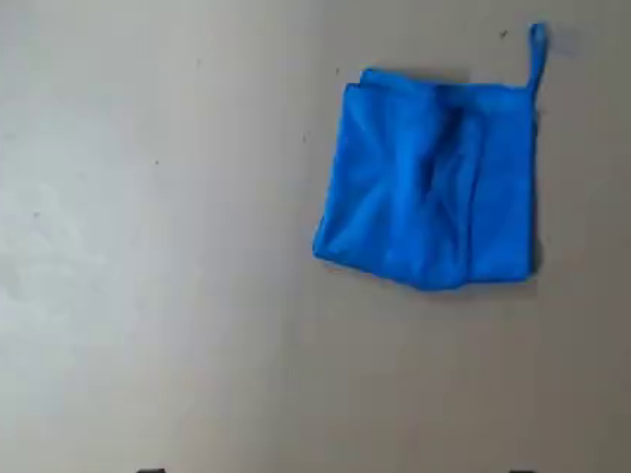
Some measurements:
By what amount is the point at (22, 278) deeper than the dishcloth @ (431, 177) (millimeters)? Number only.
73
